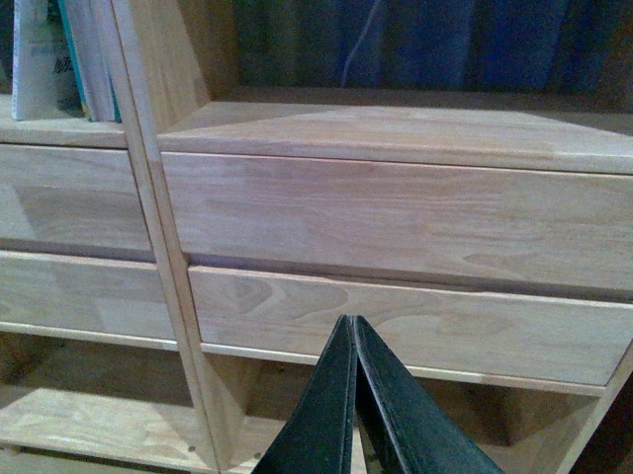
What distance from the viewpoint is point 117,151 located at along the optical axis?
16.91 inches

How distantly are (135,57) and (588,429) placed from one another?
74.7 centimetres

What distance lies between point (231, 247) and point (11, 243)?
32.1 cm

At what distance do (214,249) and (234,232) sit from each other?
3.9 cm

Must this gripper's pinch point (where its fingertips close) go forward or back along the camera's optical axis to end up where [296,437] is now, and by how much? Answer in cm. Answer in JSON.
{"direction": "back", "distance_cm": 3.9}

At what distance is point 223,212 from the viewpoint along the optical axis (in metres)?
0.45

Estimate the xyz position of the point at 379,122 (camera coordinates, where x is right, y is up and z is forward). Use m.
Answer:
(0.072, 0.137, 0.452)

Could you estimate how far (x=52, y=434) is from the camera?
83.0 cm

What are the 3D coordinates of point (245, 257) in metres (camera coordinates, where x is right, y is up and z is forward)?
(-0.086, -0.019, 0.478)

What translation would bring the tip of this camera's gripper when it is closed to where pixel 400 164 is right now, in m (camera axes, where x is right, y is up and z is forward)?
(0.074, 0.098, 0.286)

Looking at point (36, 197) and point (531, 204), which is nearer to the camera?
point (531, 204)

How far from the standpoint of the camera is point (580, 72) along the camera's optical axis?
2.126ft

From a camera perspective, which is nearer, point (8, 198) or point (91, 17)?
point (91, 17)

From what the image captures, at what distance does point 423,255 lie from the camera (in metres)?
0.44

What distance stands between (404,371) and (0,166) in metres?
0.56

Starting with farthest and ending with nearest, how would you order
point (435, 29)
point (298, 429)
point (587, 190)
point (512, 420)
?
point (512, 420) → point (435, 29) → point (587, 190) → point (298, 429)

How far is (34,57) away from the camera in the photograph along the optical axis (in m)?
0.44

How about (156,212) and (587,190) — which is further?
(156,212)

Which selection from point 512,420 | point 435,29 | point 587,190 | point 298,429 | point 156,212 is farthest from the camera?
point 512,420

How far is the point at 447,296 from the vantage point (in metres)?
0.47

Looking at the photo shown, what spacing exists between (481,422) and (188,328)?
0.67 m

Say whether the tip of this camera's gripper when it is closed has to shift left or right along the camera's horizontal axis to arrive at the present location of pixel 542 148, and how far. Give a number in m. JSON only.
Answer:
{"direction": "right", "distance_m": 0.209}

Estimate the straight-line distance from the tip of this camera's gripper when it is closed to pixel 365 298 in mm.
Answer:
394

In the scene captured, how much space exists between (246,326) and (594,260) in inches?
16.69

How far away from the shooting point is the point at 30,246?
20.91 inches

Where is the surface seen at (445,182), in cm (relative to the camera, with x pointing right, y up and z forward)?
(12.8, 5.9, 38.9)

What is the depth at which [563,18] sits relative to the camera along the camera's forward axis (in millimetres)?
617
